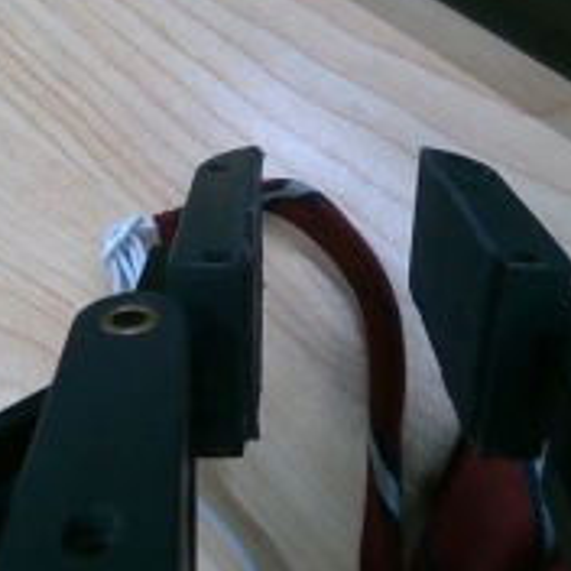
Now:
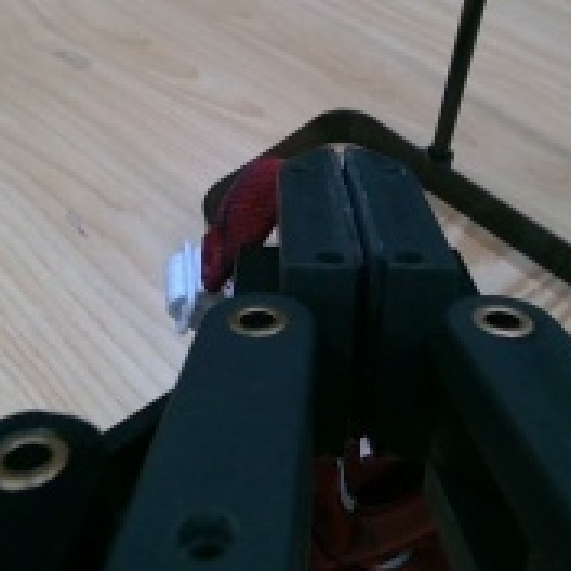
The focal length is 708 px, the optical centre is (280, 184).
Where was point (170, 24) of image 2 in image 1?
out of view
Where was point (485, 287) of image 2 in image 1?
out of view
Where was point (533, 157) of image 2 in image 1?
out of view
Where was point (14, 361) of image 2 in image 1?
[30, 94]
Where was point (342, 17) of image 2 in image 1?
out of view
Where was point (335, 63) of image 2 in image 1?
out of view
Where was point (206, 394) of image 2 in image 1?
on the gripper
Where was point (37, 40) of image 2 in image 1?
out of view
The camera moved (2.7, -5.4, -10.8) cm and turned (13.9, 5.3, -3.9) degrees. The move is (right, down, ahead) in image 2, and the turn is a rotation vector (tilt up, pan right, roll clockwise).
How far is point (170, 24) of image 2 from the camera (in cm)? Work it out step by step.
In image 1: out of view, so can't triangulate
Estimated depth ≈ 42.7 cm
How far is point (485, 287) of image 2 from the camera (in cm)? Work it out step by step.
In image 1: out of view, so can't triangulate
Estimated depth ≈ 28.9 cm
